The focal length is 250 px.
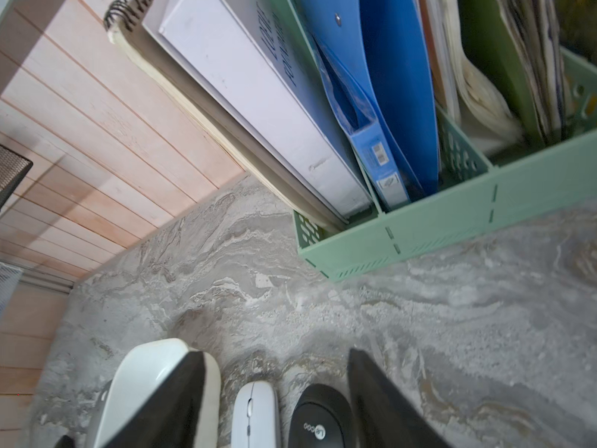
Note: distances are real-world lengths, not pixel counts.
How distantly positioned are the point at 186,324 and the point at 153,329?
0.292ft

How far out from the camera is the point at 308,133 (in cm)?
21.4

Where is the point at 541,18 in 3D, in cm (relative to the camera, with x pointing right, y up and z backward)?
(14.2, 11.3, -15.9)

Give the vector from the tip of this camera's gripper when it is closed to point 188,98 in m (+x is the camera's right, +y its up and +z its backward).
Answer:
(-0.064, 0.125, -0.060)

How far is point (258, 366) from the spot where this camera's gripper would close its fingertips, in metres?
0.25

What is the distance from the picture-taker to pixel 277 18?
21.3 cm

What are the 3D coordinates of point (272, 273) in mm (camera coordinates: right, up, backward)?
(-41, -67, -367)

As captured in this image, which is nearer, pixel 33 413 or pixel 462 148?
pixel 462 148

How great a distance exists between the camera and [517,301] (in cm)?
23.0

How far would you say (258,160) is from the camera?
217mm

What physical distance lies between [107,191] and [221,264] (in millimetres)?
326

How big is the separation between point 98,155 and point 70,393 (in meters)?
0.46

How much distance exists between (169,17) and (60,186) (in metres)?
0.56

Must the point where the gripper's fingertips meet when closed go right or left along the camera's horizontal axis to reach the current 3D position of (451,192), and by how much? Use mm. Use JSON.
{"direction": "right", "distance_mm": 123}

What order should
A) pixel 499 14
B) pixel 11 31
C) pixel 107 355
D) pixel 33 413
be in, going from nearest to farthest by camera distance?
pixel 499 14
pixel 11 31
pixel 107 355
pixel 33 413

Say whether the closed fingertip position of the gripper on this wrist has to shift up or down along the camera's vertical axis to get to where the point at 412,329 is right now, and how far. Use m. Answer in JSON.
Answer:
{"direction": "down", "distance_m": 0.046}

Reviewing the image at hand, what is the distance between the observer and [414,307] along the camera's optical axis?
26.3 cm

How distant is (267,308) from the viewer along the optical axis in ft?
1.13

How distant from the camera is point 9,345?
559mm

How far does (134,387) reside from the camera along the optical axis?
1.153 ft

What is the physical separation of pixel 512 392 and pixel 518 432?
2.3 centimetres

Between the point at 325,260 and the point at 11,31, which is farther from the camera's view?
the point at 11,31

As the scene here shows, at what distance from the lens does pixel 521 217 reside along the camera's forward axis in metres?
0.24

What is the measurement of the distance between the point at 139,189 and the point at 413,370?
0.57 m

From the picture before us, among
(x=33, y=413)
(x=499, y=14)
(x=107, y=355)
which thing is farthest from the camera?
(x=33, y=413)

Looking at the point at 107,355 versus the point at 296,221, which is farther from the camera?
the point at 107,355

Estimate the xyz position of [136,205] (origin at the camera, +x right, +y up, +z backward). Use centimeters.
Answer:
(-38.0, 4.1, -55.3)
